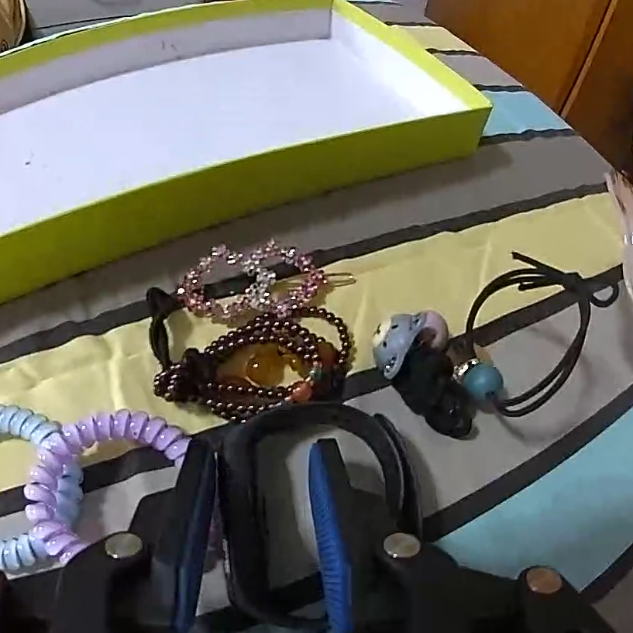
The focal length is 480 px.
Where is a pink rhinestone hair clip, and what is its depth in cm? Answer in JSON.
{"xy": [256, 262], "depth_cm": 16.0}
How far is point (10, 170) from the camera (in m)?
0.196
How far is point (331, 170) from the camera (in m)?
0.185
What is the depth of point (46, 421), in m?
0.136
